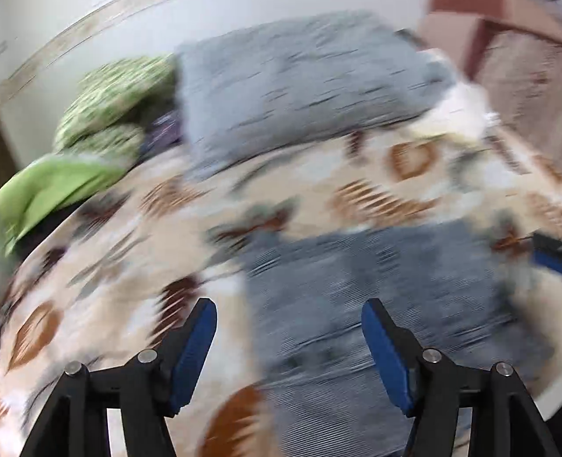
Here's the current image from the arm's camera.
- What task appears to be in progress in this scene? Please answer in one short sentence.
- The robot appears to be folding or handling a blue-grey garment on a bed.
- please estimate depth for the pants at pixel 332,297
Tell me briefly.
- Depth: 8.4 inches.
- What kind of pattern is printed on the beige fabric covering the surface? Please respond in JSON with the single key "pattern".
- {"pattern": "leaves"}
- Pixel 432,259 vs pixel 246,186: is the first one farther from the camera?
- no
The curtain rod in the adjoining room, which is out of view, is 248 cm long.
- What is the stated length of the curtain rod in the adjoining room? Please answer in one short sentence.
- The curtain rod is 248 cm long.
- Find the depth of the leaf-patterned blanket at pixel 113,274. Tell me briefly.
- 13.6 inches or so.
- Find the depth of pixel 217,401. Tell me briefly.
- Roughly 8.0 inches.
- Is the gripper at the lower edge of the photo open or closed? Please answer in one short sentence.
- The gripper is open.
